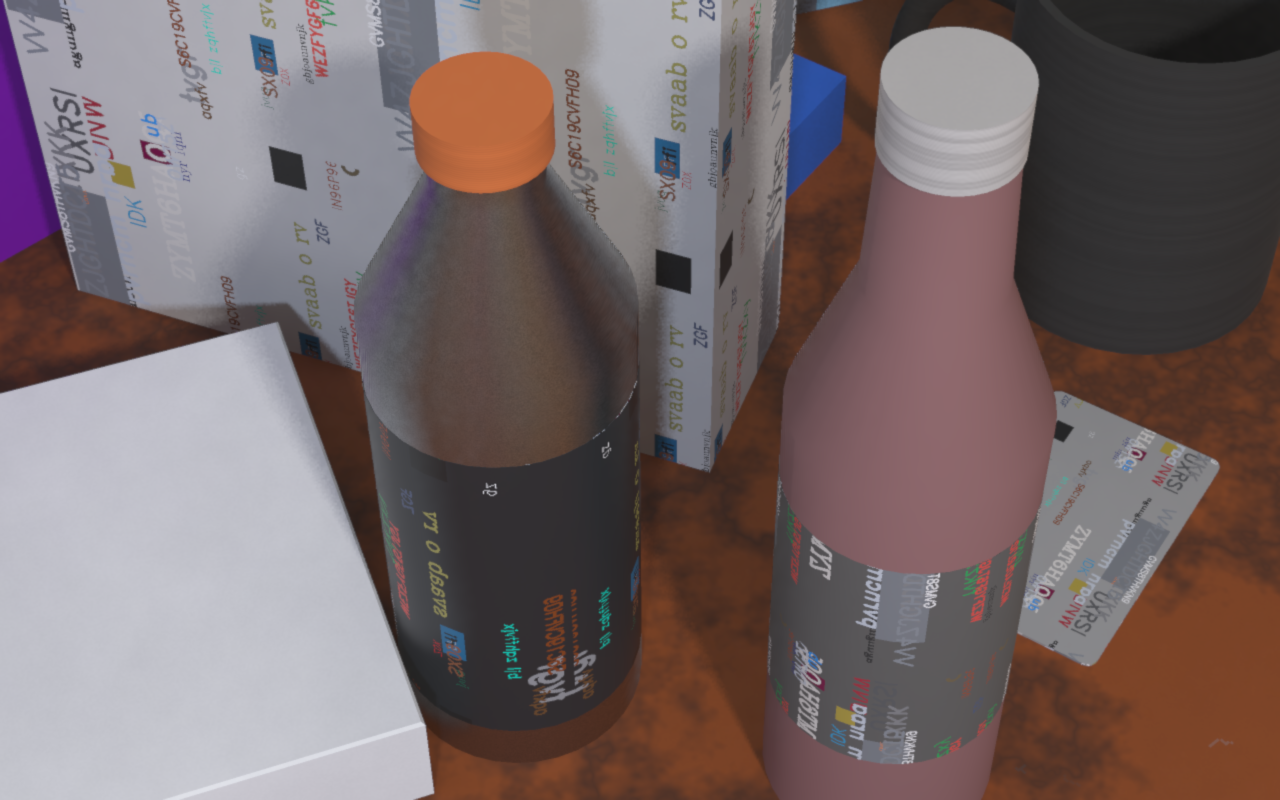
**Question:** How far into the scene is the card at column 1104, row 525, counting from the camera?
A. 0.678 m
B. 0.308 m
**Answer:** A. 0.678 m

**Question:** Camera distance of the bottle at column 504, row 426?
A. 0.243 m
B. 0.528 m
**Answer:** B. 0.528 m

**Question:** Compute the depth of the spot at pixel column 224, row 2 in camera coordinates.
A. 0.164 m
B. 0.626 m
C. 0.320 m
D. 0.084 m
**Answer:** B. 0.626 m

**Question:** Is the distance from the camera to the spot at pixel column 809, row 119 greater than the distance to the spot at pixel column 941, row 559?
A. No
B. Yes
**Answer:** B. Yes

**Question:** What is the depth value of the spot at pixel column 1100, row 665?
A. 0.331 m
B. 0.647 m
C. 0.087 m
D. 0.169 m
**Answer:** B. 0.647 m

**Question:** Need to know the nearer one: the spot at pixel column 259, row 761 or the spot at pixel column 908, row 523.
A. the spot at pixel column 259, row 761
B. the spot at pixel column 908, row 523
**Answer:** B. the spot at pixel column 908, row 523

